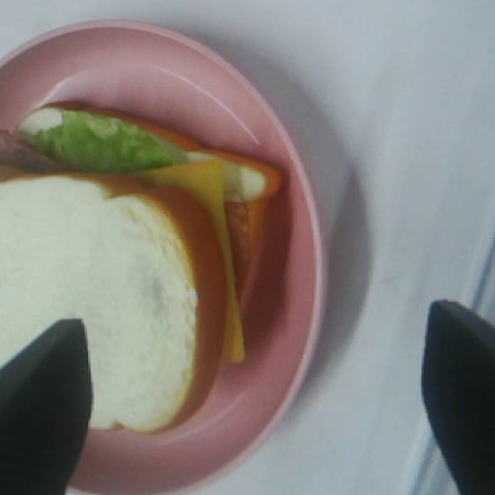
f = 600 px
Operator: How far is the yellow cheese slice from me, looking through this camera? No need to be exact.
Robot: Approx. 0.23 m
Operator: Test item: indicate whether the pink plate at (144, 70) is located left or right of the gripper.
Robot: Left
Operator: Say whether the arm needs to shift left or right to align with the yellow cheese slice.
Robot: Left
